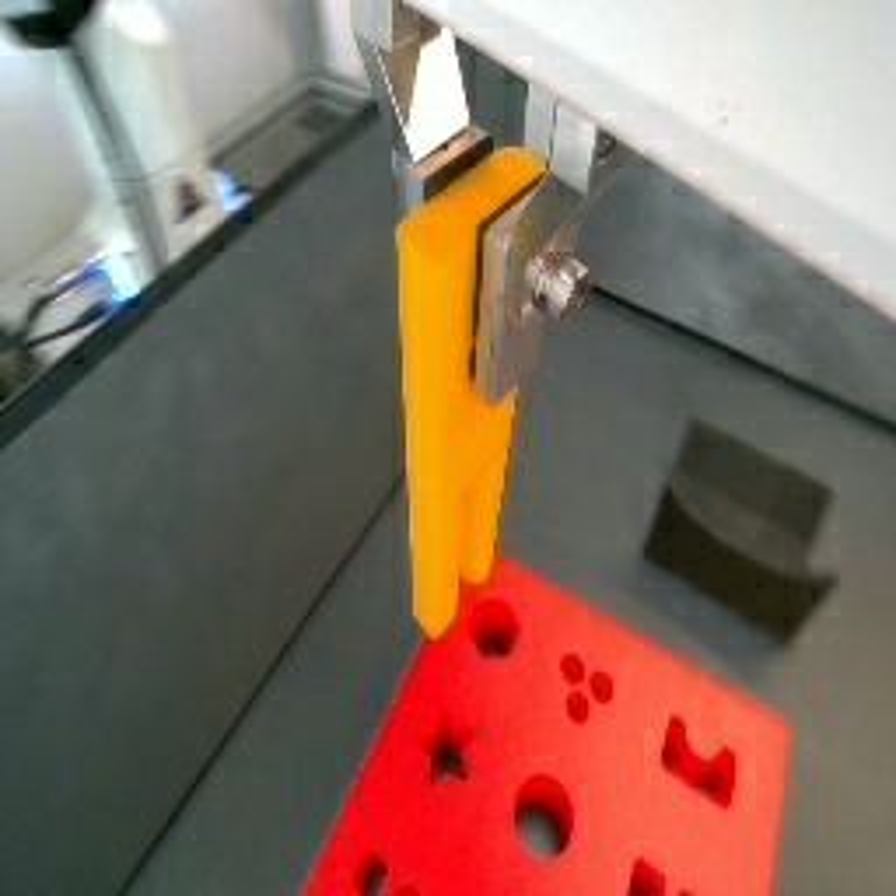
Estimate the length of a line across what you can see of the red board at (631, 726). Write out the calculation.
Real size ~ 25.4 cm
Opposite edges: (386, 726), (785, 726)
Apparent size = 785 - 386 = 399 px
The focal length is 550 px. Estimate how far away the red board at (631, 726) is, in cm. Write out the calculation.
Depth = focal length * real size / apparent size = 550 * 25.4 / 399 = 35.0 cm
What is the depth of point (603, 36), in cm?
7.7
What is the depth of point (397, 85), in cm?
11.1
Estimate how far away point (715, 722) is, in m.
0.347
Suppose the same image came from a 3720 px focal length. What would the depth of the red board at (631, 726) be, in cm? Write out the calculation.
Depth = focal length * real size / apparent size = 3720 * 25.4 / 399 = 236.8 cm
